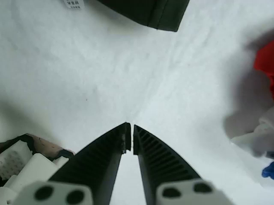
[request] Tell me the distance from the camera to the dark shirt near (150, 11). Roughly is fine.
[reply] Approximately 0.12 meters.
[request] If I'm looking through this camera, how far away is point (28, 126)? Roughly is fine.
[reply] 0.23 meters from the camera.
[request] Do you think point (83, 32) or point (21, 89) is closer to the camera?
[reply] Should be point (83, 32).
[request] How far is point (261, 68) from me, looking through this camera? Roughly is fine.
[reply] The depth is 0.14 meters.
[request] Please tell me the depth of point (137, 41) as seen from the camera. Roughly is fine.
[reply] Looks like 0.17 meters.
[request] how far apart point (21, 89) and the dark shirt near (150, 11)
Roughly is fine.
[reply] I'd say 0.16 meters.
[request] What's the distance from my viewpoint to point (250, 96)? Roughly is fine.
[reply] The camera is 0.18 meters from point (250, 96).
